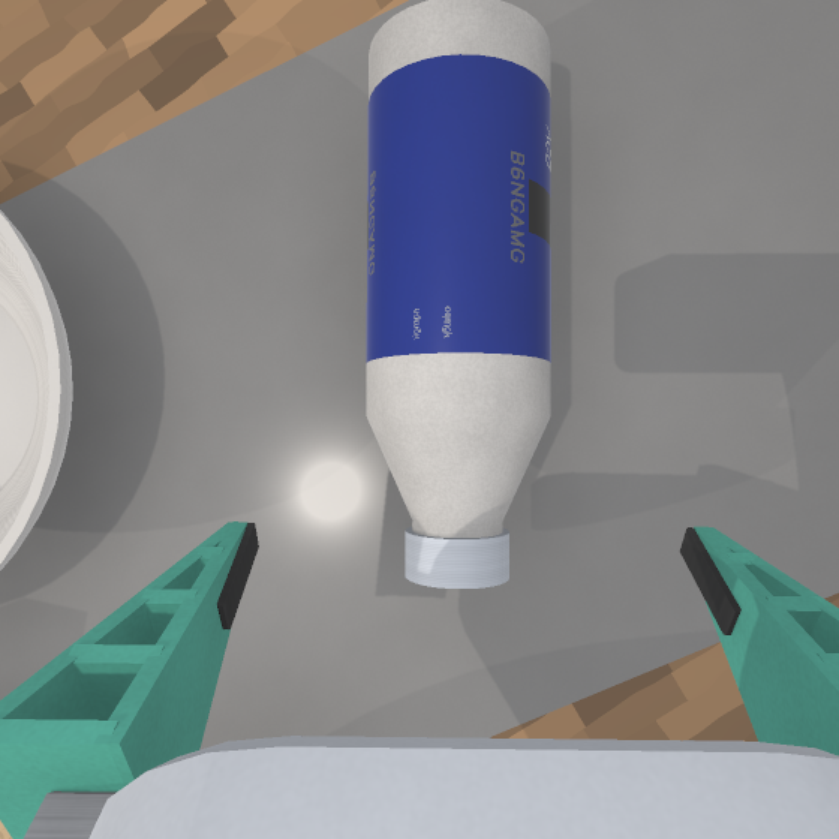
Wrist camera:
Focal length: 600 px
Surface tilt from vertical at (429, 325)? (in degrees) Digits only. 76
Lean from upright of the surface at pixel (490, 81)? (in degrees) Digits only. 72
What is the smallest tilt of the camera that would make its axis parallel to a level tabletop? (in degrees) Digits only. 85
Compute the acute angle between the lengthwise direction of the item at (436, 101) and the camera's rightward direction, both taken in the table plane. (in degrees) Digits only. 90
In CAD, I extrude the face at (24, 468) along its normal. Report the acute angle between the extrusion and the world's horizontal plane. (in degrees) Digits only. 54
